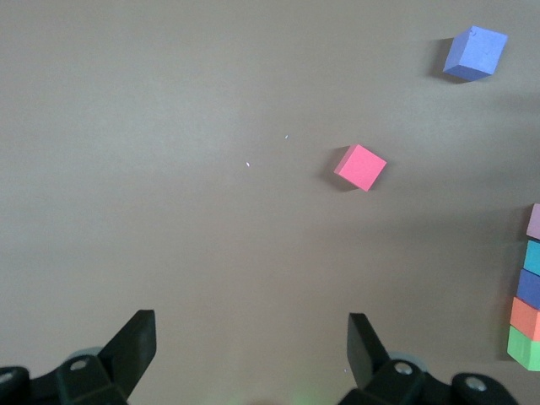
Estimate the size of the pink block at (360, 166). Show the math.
Actual span ≈ 6.7 cm
Opposite edges: (344, 156), (376, 177)
Apparent span = √((376 - 344)² + (177 - 156)²) = 38 px
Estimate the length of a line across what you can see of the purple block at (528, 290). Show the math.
Actual span ≈ 6.1 cm
Opposite edges: (528, 272), (528, 304)
Apparent span = 304 - 272 = 32 px
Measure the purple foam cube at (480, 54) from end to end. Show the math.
Actual span ≈ 8.1 cm
Opposite edges: (451, 45), (498, 61)
Apparent span = √((498 - 451)² + (61 - 45)²) = 50 px
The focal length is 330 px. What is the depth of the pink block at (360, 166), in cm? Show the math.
Distance = focal length × actual span / apparent span = 330 × 6.7 / 38 = 58.2 cm
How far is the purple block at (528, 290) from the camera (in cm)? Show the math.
Distance = focal length × actual span / apparent span = 330 × 6.1 / 32 = 62.9 cm
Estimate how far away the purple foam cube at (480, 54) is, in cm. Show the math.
Distance = focal length × actual span / apparent span = 330 × 8.1 / 50 = 53.5 cm
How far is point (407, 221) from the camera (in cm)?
63.6
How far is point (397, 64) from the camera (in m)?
0.591
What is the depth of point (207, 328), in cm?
68.5
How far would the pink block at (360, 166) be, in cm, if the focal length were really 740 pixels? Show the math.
Distance = focal length × actual span / apparent span = 740 × 6.7 / 38 = 130.5 cm
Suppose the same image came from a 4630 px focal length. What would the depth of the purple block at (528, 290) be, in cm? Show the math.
Distance = focal length × actual span / apparent span = 4630 × 6.1 / 32 = 882.6 cm
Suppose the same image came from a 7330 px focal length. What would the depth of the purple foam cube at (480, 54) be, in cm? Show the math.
Distance = focal length × actual span / apparent span = 7330 × 8.1 / 50 = 1187.5 cm
